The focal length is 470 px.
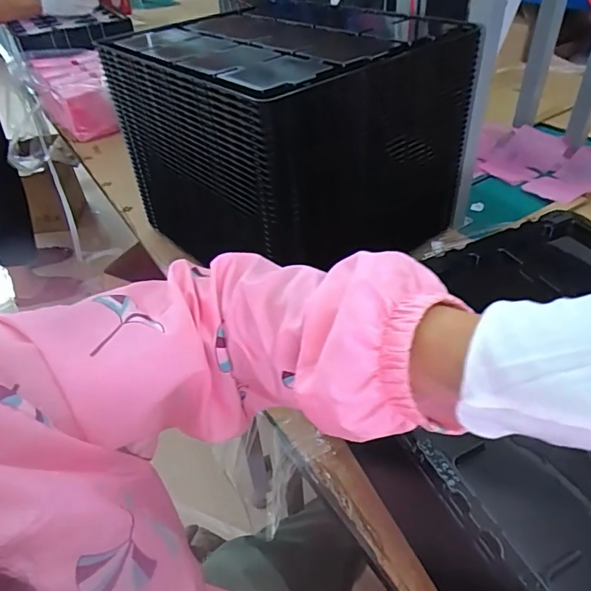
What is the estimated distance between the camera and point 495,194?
0.854 m

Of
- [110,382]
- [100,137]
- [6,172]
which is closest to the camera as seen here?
[110,382]

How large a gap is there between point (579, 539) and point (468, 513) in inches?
3.48

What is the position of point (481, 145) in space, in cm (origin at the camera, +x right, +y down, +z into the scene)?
(35.6, -28.7, 89.5)

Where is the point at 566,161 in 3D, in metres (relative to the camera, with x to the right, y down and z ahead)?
(0.500, -0.249, 0.867)

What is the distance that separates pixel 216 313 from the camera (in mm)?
275

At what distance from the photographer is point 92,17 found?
1.327m

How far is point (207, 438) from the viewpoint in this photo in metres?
0.315

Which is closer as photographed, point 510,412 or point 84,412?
point 510,412

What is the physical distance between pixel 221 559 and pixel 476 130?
2.155 ft

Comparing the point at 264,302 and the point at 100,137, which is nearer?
the point at 264,302

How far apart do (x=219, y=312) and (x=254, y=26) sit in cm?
55.6

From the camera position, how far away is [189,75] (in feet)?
1.520

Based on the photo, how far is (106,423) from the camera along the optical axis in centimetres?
24.8

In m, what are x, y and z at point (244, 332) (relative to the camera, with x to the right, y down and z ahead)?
(-0.030, 0.022, 0.271)

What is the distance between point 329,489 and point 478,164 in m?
0.712

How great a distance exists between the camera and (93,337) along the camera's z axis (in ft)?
0.771

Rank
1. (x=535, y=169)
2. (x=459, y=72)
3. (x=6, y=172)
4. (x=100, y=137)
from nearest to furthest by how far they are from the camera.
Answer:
(x=459, y=72) → (x=535, y=169) → (x=100, y=137) → (x=6, y=172)

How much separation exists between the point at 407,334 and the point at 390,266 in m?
0.041

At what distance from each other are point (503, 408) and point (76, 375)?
19.1 cm

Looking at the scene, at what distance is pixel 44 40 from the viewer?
128.4 centimetres

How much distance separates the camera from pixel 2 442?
0.659ft
